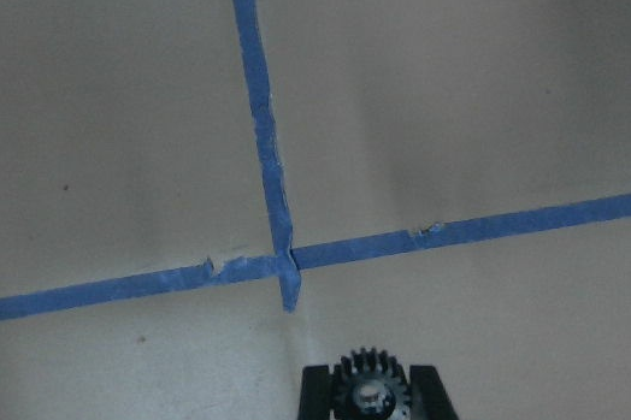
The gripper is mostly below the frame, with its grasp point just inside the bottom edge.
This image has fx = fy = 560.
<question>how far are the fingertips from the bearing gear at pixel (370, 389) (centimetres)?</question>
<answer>about 0.3 centimetres</answer>
